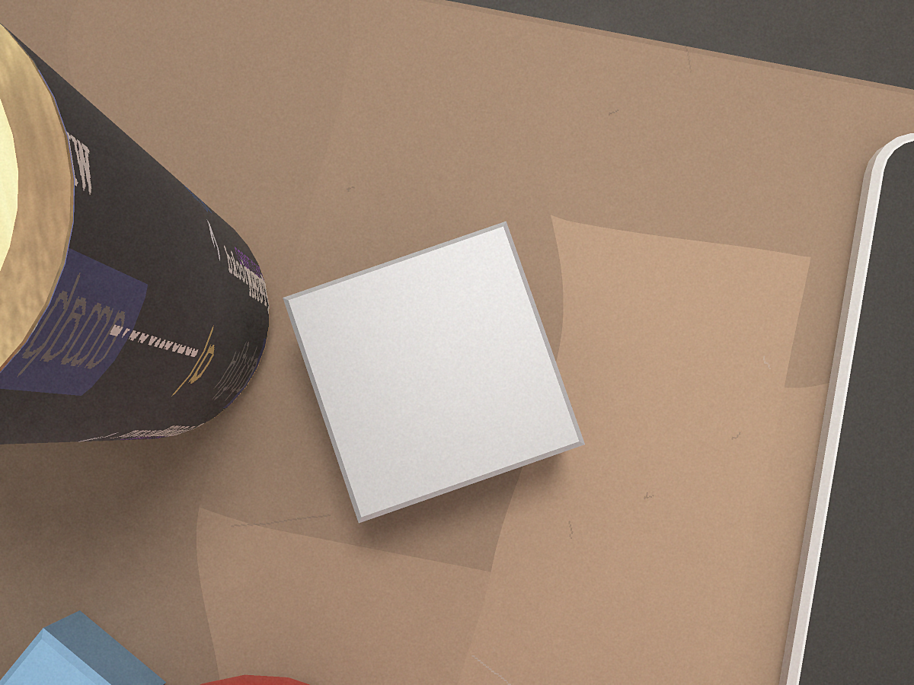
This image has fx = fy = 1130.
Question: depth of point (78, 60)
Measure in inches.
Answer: 10.0

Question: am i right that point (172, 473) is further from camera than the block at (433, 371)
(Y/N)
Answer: Y

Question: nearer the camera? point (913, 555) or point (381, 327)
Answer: point (381, 327)

